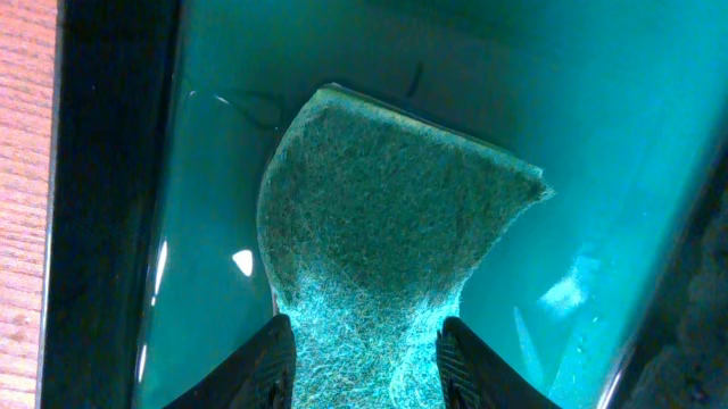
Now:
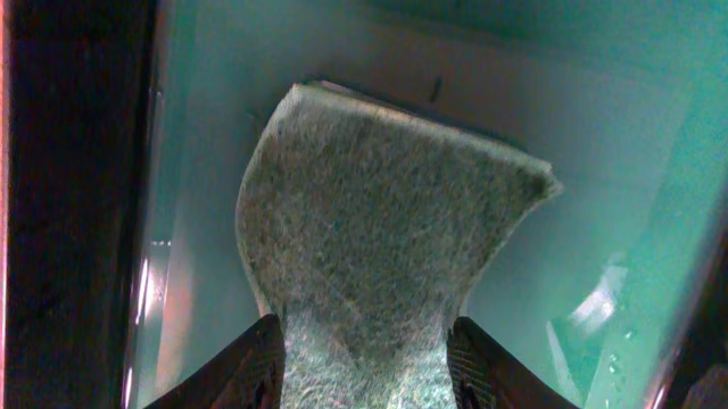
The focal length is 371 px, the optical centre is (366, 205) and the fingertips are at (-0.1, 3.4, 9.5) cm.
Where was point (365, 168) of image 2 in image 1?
[382, 170]
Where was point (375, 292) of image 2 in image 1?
[386, 281]
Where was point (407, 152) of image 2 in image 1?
[421, 157]
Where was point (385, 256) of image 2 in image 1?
[396, 249]
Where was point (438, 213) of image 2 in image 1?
[445, 211]
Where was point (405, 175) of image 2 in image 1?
[418, 177]
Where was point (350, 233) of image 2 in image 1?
[366, 228]
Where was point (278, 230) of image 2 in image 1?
[298, 223]
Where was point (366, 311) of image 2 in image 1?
[376, 298]
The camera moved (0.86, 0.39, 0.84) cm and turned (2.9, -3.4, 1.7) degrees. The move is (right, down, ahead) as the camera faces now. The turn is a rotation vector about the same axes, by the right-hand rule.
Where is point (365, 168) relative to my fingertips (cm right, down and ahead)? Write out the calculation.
Same point in image 1: (382, 170)
Lens distortion: small
Without the rotation = (382, 170) rotated by (-2.9, 3.4, -1.7) degrees = (403, 188)
Disparity in x = 403 - 365 = 38 px
Pixels from centre = 403 - 366 = 37 px
Depth = (focal length * move right - pixels from centre * move ahead) / disparity = (371 * 0.86 - 37 * 0.84) / 38 = (319.06 - 31.08) / 38 = 287.98 / 38 = 7.6 cm
Right of the camera = (x - centre x) * depth / focal length = (365 - 366) * 7.6 / 371 = 0.0 cm
Down from the camera = (y - centre y) * depth / focal length = (168 - 205) * 7.6 / 371 = -0.8 cm
Offset = (right, down, depth) - fingertips = (0.0, -0.8, 7.6) - (-0.1, 3.4, 9.5) = (0.1, -4.2, -1.9) cm
If I closed now, would that point be between the fingertips? no
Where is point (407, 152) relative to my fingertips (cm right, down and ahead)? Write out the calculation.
Same point in image 1: (421, 157)
Lens distortion: small
Without the rotation = (421, 157) rotated by (-2.9, 3.4, -1.7) degrees = (442, 174)
Disparity in x = 442 - 407 = 35 px
Pixels from centre = 442 - 366 = 76 px
Depth = (focal length * move right - pixels from centre * move ahead) / disparity = (371 * 0.86 - 76 * 0.84) / 35 = (319.06 - 63.84) / 35 = 255.22 / 35 = 7.3 cm
Right of the camera = (x - centre x) * depth / focal length = (407 - 366) * 7.3 / 371 = 0.8 cm
Down from the camera = (y - centre y) * depth / focal length = (152 - 205) * 7.3 / 371 = -1.0 cm
Offset = (right, down, depth) - fingertips = (0.8, -1.0, 7.3) - (-0.1, 3.4, 9.5) = (0.9, -4.4, -2.2) cm
If I closed now, would that point be between the fingertips? no
